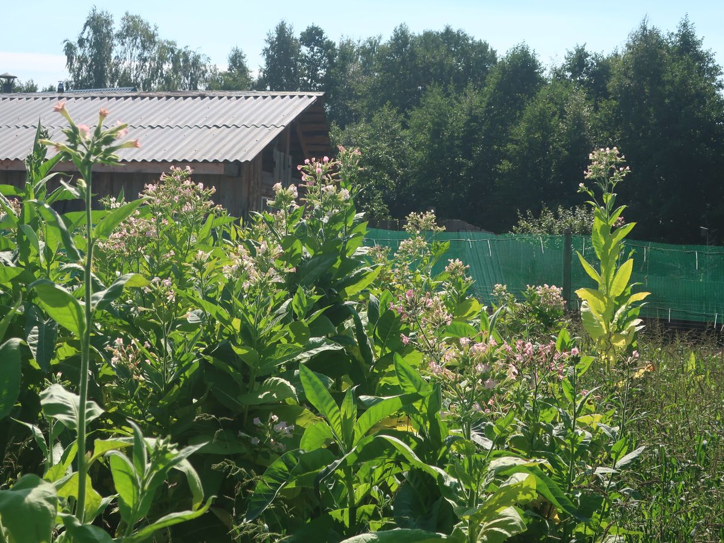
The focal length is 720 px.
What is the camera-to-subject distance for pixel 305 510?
2.08 metres

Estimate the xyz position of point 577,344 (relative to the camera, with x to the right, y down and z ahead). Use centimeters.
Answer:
(117, 39, 389)

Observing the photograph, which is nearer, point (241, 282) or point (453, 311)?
point (241, 282)

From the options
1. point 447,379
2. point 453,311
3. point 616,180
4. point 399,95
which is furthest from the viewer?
point 399,95

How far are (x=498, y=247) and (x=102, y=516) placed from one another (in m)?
13.6

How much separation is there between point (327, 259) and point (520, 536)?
115cm

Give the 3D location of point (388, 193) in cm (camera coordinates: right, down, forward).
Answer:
(155, -459, 4267)

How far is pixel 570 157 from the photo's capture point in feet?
128

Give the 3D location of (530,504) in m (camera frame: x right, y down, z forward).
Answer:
(0.51, 0.71, 2.20)

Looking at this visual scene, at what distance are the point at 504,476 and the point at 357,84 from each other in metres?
62.4

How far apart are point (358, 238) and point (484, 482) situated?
1339 millimetres

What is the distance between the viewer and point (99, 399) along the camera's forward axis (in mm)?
2314

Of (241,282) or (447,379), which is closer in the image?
(447,379)

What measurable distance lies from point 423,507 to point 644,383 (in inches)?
95.3

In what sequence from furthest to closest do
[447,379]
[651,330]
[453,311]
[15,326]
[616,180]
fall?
[651,330], [616,180], [453,311], [15,326], [447,379]

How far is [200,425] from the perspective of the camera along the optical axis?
7.11 feet

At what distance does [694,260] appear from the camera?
1399 centimetres

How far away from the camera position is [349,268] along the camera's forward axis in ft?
9.24

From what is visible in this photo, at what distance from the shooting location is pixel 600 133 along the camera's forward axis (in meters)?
39.0

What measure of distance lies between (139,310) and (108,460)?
0.50 metres

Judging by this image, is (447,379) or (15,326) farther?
(15,326)

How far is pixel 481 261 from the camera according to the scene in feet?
49.2

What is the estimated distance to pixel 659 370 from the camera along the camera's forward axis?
4849mm
